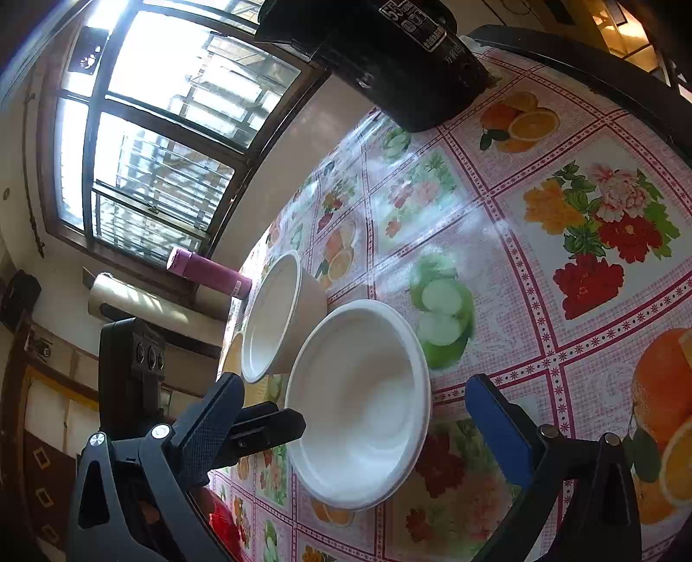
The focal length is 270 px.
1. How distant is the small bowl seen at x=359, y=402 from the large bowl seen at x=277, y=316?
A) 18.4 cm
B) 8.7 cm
A
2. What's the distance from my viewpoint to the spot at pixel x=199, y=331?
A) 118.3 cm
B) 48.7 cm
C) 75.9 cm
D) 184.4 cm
D
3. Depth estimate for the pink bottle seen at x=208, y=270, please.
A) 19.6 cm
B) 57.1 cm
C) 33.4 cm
B
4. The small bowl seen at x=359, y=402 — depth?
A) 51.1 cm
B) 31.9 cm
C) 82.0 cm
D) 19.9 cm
D
